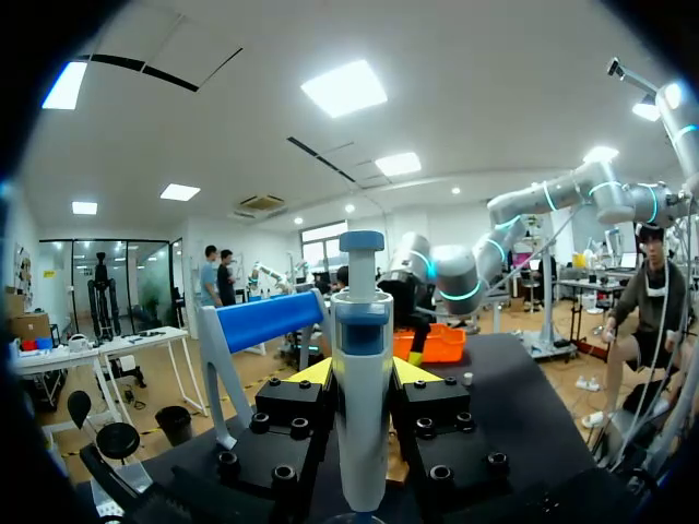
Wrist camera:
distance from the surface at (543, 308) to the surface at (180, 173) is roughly 21.4 ft
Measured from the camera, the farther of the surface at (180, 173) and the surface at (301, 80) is the surface at (180, 173).
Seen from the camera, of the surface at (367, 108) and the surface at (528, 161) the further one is the surface at (528, 161).
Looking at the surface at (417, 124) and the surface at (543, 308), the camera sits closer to the surface at (417, 124).
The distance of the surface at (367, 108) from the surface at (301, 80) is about 2.5 ft.
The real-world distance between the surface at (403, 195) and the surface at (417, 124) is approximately 7.8 ft.
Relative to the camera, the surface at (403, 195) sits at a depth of 15.0 ft.
